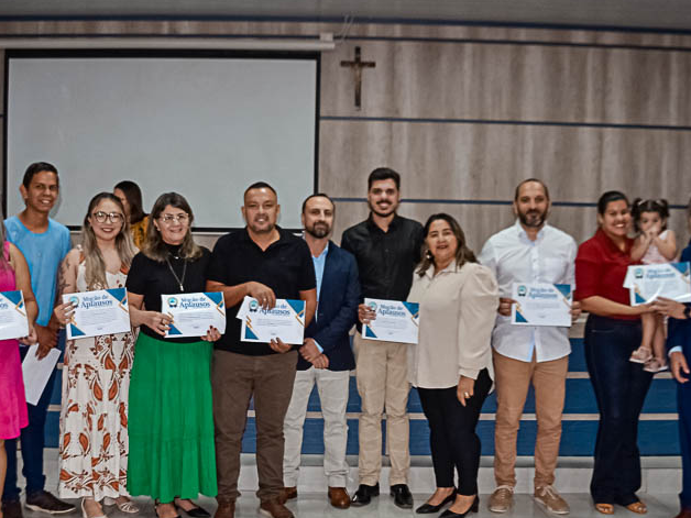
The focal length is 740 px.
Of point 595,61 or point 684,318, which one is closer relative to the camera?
point 684,318

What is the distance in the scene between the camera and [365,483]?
3650 mm

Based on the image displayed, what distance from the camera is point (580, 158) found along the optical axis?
748cm

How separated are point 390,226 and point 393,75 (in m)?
3.99

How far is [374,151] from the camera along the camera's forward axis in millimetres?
7299

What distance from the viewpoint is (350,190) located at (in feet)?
24.0

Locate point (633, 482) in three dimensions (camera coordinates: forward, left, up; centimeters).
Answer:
(371, -143, -112)

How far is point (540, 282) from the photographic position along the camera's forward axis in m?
3.55

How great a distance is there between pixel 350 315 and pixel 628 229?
1400 millimetres

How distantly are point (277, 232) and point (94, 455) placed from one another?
1.30 m

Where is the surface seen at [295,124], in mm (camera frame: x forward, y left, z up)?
(7310, 500, 1323)

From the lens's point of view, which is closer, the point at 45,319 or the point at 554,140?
the point at 45,319

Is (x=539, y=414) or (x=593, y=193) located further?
(x=593, y=193)

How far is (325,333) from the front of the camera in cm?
344

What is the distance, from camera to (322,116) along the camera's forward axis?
7287 millimetres

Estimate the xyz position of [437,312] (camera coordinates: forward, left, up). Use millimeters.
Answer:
(3426, -423, -251)

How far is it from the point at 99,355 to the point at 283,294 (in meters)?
0.86

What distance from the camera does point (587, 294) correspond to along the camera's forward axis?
3.60 metres

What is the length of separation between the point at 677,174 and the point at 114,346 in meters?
6.30

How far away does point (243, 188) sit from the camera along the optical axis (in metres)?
7.34

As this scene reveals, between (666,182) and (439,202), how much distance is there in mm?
2306
